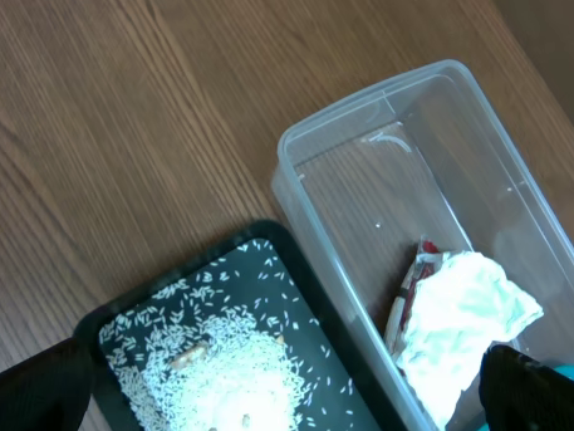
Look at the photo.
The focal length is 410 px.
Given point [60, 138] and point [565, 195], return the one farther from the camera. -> point [565, 195]
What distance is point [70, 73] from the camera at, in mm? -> 365 mm
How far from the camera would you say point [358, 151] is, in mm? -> 412 mm
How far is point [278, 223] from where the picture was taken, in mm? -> 374 mm
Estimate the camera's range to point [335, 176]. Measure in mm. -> 401 mm
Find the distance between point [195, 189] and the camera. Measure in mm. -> 370 mm
